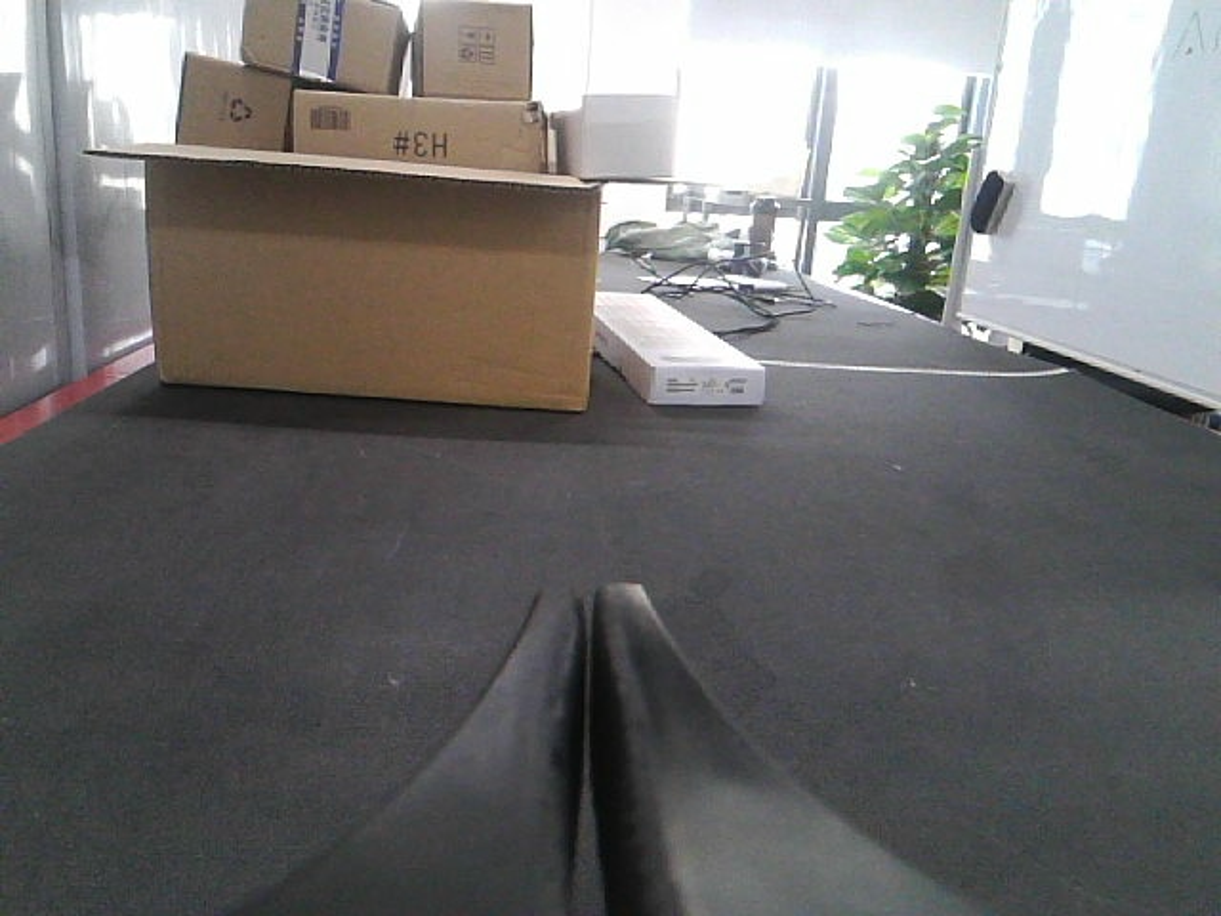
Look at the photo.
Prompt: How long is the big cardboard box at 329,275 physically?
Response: My estimate is 43.8 cm.

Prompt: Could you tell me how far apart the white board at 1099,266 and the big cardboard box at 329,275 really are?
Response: That's roughly 113.6 cm.

